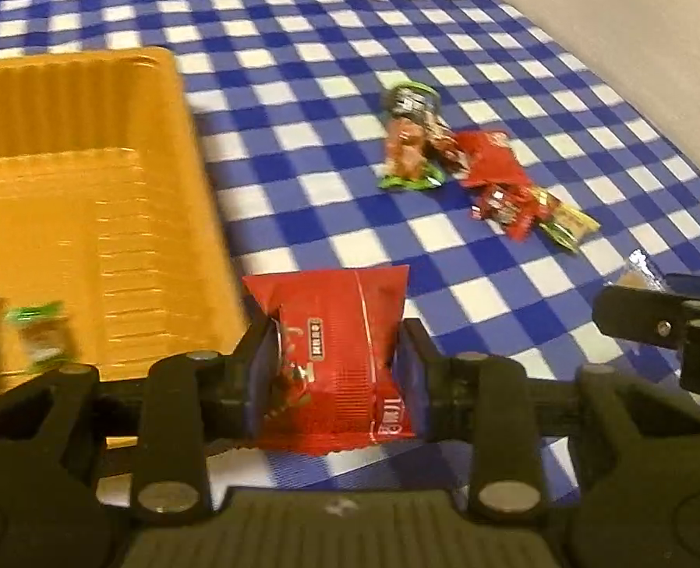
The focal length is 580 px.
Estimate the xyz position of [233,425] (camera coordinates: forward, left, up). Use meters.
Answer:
(0.101, 0.021, -0.026)

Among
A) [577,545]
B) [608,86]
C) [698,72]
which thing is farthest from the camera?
[608,86]

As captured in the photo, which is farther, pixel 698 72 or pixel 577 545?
pixel 698 72

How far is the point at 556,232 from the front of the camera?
1.253 ft

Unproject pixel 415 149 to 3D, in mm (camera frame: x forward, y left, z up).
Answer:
(397, -46, 94)

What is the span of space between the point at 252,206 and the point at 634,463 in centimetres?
32.3

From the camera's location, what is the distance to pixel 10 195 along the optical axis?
13.09 inches

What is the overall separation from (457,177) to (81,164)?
0.882 ft

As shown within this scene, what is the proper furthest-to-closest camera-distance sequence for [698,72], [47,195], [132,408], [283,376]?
[698,72] → [47,195] → [283,376] → [132,408]

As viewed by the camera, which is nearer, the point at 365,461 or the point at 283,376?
the point at 283,376

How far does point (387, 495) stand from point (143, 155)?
0.354 metres

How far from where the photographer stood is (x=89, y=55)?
0.339 metres

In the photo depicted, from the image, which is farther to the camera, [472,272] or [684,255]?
[684,255]

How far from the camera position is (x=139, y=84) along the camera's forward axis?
0.358 m

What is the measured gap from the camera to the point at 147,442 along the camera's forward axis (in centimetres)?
7.6

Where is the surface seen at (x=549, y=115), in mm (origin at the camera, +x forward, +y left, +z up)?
(493, -184, 149)

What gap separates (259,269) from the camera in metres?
0.336

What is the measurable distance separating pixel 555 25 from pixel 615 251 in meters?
0.339

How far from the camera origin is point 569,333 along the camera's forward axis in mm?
340

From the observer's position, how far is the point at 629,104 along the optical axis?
1.740ft

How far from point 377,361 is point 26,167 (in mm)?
321

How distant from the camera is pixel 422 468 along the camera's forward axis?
10.81 inches

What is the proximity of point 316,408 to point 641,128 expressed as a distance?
50.1 centimetres
